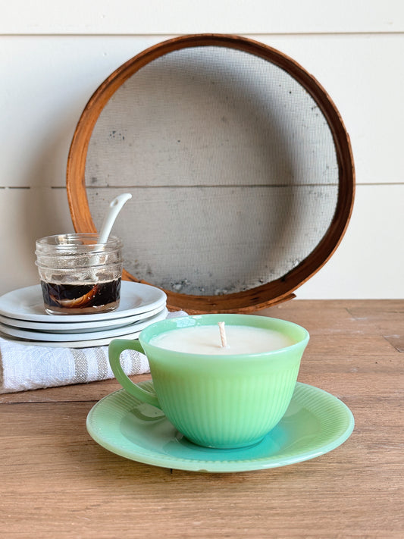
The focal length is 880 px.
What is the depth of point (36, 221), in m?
0.85
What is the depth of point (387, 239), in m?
0.87
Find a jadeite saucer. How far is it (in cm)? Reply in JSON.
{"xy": [175, 452], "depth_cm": 49.4}
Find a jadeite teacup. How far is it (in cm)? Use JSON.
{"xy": [218, 375], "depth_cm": 47.9}
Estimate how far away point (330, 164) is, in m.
0.80
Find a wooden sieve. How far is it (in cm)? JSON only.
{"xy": [214, 170], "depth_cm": 82.5}
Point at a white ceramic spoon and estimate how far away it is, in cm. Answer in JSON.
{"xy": [112, 215], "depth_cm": 69.1}
